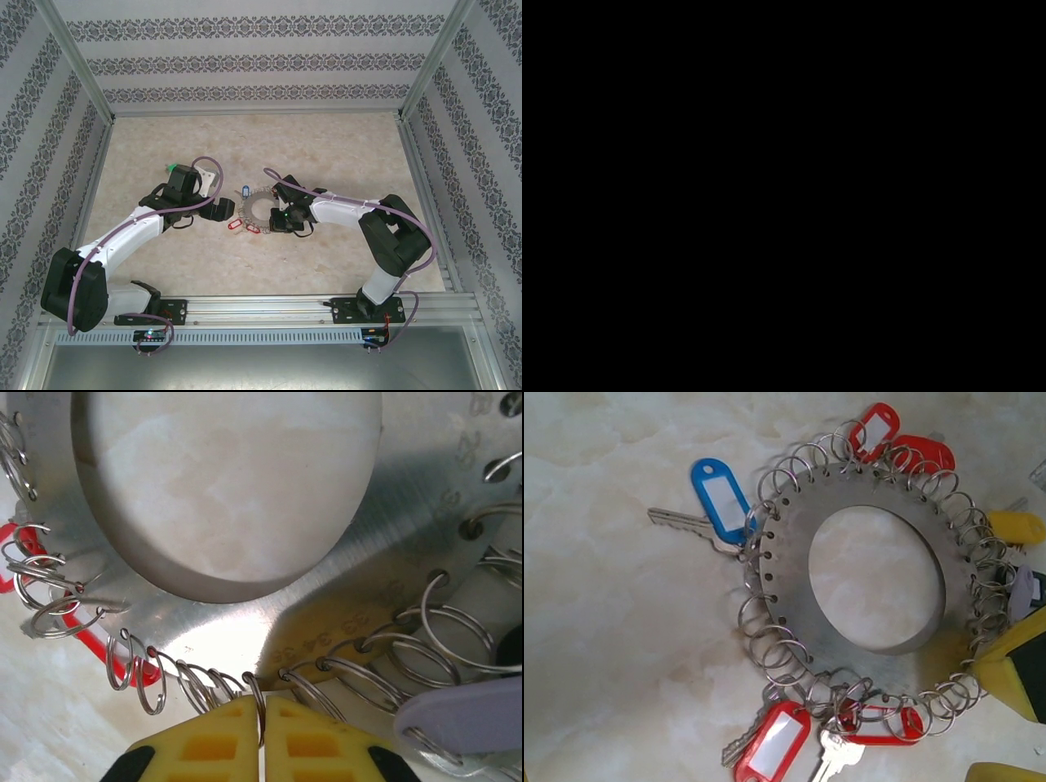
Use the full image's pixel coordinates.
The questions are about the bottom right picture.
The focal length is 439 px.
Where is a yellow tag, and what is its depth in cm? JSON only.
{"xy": [1016, 525], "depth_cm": 27.3}
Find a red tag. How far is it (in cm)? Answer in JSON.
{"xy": [772, 750], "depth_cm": 20.3}
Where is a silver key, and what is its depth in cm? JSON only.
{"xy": [827, 766], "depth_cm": 21.2}
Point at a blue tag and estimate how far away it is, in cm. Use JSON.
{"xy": [719, 497], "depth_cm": 22.5}
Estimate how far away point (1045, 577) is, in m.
0.27
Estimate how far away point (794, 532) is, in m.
0.23
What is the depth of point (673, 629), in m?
0.20
